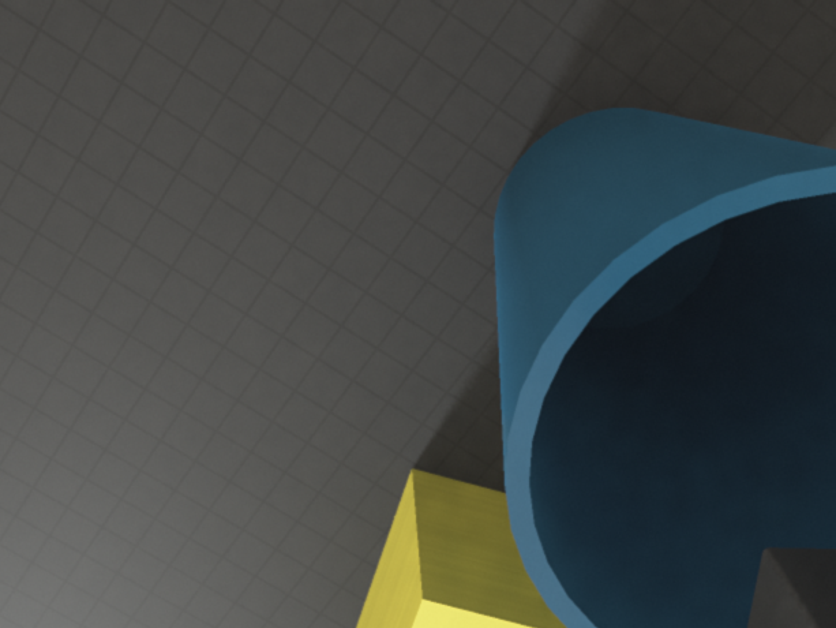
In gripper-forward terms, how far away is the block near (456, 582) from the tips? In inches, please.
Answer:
about 3.5 in
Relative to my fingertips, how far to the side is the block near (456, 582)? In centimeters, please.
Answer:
2.3 cm to the right
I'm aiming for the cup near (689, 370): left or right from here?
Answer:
right
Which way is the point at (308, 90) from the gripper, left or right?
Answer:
left
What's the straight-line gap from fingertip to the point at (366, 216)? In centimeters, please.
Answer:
about 13.6 cm
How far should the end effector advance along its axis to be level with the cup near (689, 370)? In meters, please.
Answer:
about 0.106 m
